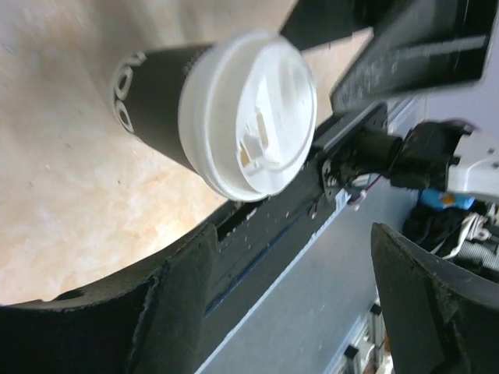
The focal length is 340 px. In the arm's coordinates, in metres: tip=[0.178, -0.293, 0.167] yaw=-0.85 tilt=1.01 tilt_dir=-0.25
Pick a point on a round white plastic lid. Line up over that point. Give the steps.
Round white plastic lid: at (249, 93)
Where the gripper would land: (117, 165)
Error right in the image: about 0.008 m
Error up in the image: about 0.056 m
Image right, in the arm's axes = (cos(yaw), sin(yaw)) = (cos(-0.85), sin(-0.85)) = (0.660, -0.751)
Image up, in the arm's axes = (-sin(yaw), cos(yaw)) = (0.751, 0.660)
Move = error right * image right + error up * image up = 0.008 * (0.660, -0.751) + 0.056 * (0.751, 0.660) = (0.047, 0.031) m
Target = tip + move = (0.178, -0.293) + (0.047, 0.031) = (0.225, -0.262) m
Distance to move = sqrt(0.047^2 + 0.031^2) = 0.056 m
Lined up to begin with (within 0.02 m)? 0.056 >= 0.02, so no
